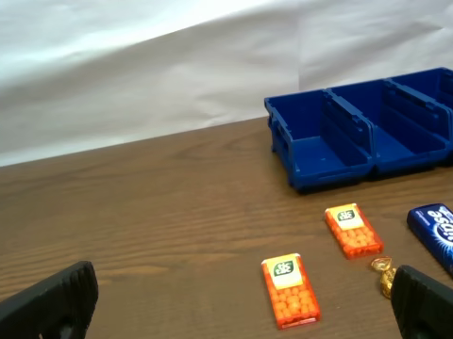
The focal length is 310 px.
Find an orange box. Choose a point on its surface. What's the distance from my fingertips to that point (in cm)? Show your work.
Where the fingertips would meet: at (238, 283), depth ≈ 9.6 cm
Orange box: at (295, 307), depth ≈ 25.1 cm
Forward = object depth − fingertip depth = 25.1 − 9.6 = 15.5 cm
Right of the fingertips ≈ 4.8 cm
Down from the fingertips ≈ 7.7 cm
Straight-line distance = √(forward² + right² + down²) = √(15.5² + 4.8² + 7.7²) = 18.0 cm
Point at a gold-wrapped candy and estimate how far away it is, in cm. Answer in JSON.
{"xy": [381, 263], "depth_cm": 28.0}
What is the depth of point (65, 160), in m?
0.574
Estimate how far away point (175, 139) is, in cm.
58.7
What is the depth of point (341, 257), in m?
0.302
